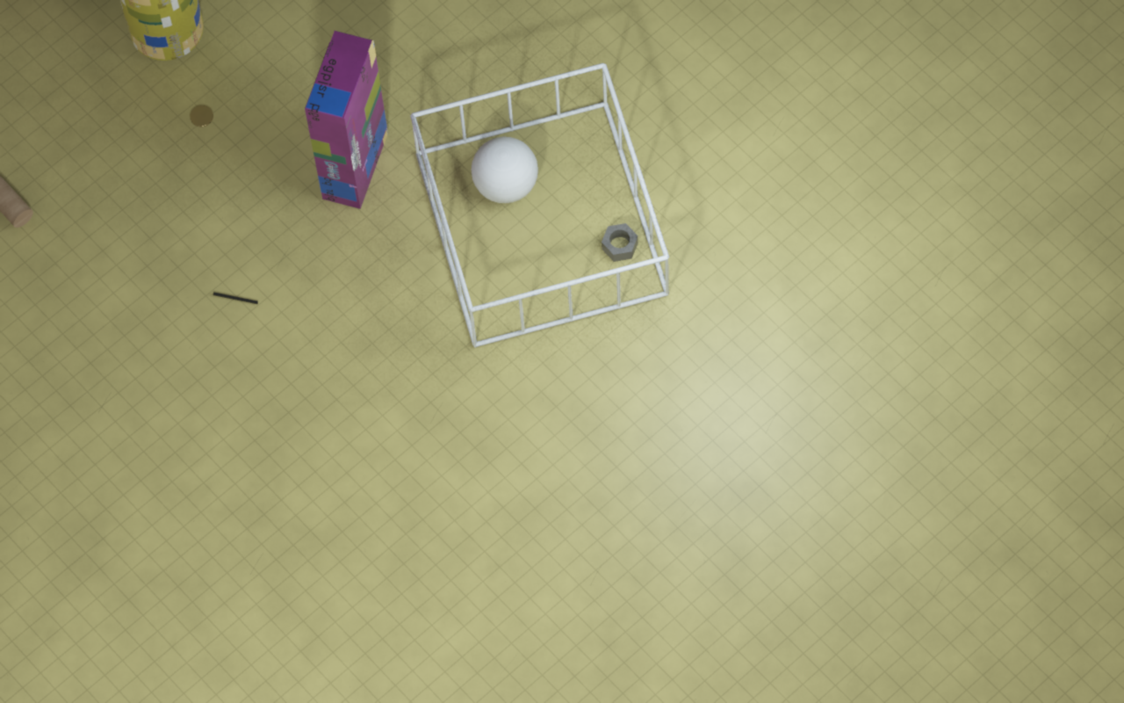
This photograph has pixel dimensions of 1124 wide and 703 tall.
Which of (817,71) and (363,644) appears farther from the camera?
(817,71)

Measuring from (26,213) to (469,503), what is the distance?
0.546m

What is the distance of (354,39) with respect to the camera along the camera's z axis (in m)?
3.562

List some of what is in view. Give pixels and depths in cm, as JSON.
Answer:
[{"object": "coin", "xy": [201, 116], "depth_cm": 375.2}, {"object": "ball", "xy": [504, 170], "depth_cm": 364.8}]

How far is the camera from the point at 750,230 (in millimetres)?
3682

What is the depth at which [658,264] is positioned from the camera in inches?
144.26

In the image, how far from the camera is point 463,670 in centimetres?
350.0

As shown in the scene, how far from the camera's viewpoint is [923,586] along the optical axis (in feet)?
11.552

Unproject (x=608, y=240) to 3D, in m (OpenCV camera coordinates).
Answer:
(0.046, -0.111, 3.664)

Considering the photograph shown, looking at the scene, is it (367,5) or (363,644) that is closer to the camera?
(363,644)

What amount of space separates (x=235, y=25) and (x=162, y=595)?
628 mm

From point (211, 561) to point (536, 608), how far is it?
0.319 metres

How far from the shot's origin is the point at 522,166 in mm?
3653

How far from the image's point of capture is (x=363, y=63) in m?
3.551

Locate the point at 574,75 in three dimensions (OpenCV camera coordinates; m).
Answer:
(0.013, -0.276, 3.666)

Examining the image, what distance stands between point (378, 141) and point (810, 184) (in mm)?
438

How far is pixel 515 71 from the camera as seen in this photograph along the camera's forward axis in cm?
376.5
